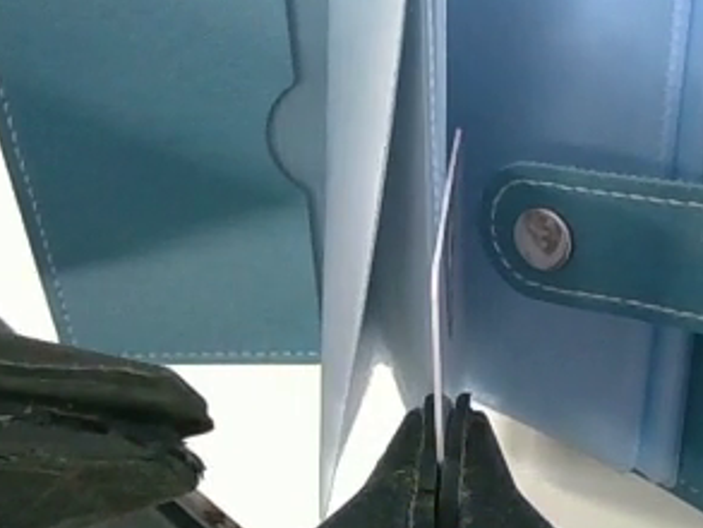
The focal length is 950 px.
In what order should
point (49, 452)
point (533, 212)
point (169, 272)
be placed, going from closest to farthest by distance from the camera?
point (49, 452) < point (533, 212) < point (169, 272)

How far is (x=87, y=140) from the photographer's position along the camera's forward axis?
0.204m

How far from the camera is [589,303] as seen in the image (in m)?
0.147

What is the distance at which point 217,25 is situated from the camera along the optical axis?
182 mm

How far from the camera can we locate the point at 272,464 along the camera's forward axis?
278mm

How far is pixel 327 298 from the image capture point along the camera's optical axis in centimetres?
18.7

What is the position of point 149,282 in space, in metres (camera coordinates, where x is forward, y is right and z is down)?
(0.215, -0.043, 0.004)

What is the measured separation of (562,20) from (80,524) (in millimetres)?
103

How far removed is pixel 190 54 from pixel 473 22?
6.2 centimetres

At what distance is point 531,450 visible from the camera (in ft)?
0.623

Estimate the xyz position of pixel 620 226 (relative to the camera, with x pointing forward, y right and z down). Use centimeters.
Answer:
(13.9, 4.1, -0.6)

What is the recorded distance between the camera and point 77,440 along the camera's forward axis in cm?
12.9

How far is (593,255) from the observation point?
0.143 m

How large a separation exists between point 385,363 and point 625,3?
0.084 metres

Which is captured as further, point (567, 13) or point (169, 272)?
point (169, 272)

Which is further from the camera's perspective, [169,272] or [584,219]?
[169,272]

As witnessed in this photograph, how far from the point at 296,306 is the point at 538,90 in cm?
7.9

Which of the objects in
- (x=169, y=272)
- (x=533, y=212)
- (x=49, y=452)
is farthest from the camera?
(x=169, y=272)

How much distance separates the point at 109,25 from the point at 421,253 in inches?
3.10

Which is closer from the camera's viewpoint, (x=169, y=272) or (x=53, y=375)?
(x=53, y=375)

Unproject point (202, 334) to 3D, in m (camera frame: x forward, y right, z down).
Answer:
(0.214, -0.032, 0.016)

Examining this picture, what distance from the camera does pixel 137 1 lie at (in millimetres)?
187

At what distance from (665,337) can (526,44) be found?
52 mm
